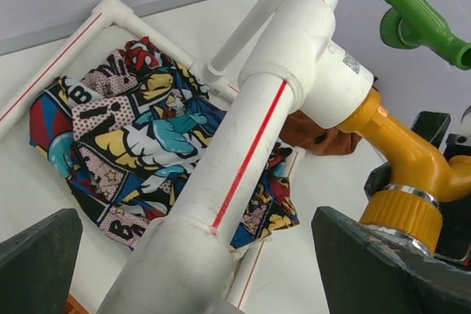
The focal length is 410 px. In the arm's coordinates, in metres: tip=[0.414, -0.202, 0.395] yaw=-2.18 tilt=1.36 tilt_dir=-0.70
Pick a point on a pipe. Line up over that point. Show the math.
Pipe: pixel (212, 201)
Spot straight below the gripper: (194, 213)
Error right in the image ≈ 0.004 m
Error up in the image ≈ 0.003 m
Image right, in the arm's axes = (cos(yaw), sin(yaw)) = (cos(-2.18), sin(-2.18)) = (-0.572, -0.820)
Image up, in the arm's axes = (-sin(yaw), cos(yaw)) = (0.820, -0.572)
Move = error right × image right + error up × image up = 0.004 × (-0.572, -0.820) + 0.003 × (0.820, -0.572) = (0.000, -0.005) m
Target = tip + move = (0.414, -0.202) + (0.000, -0.005) = (0.414, -0.207) m
Distance to move = √(0.000² + (-0.005)²) = 0.005 m
Lined up already (within 0.02 m)? 0.005 < 0.02, so yes
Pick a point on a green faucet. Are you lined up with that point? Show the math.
Green faucet: pixel (415, 27)
Spot straight below the gripper: (194, 213)
Error right in the image ≈ 0.194 m
Error up in the image ≈ 0.183 m
Image right, in the arm's axes = (cos(yaw), sin(yaw)) = (cos(-2.18), sin(-2.18)) = (-0.572, -0.820)
Image up, in the arm's axes = (-sin(yaw), cos(yaw)) = (0.820, -0.572)
Move = error right × image right + error up × image up = 0.194 × (-0.572, -0.820) + 0.183 × (0.820, -0.572) = (0.039, -0.264) m
Target = tip + move = (0.414, -0.202) + (0.039, -0.264) = (0.453, -0.466) m
Distance to move = √(0.039² + (-0.264)²) = 0.267 m
Lined up (within 0.02 m)? 0.267 ≥ 0.02, so no
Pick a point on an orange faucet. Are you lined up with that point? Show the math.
Orange faucet: pixel (431, 180)
Spot straight below the gripper: (194, 213)
Error right in the image ≈ 0.139 m
Error up in the image ≈ 0.037 m
Image right, in the arm's axes = (cos(yaw), sin(yaw)) = (cos(-2.18), sin(-2.18)) = (-0.572, -0.820)
Image up, in the arm's axes = (-sin(yaw), cos(yaw)) = (0.820, -0.572)
Move = error right × image right + error up × image up = 0.139 × (-0.572, -0.820) + 0.037 × (0.820, -0.572) = (-0.049, -0.135) m
Target = tip + move = (0.414, -0.202) + (-0.049, -0.135) = (0.365, -0.337) m
Distance to move = √((-0.049)² + (-0.135)²) = 0.144 m
Lined up (within 0.02 m)? 0.144 ≥ 0.02, so no
